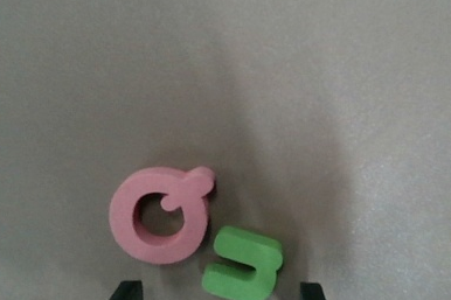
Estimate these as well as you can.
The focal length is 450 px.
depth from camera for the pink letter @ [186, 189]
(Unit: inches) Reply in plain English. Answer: The camera is separated from the pink letter @ [186, 189] by 5.8 in.
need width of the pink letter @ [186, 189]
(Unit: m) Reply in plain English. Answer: The width of the pink letter @ [186, 189] is 0.032 m.
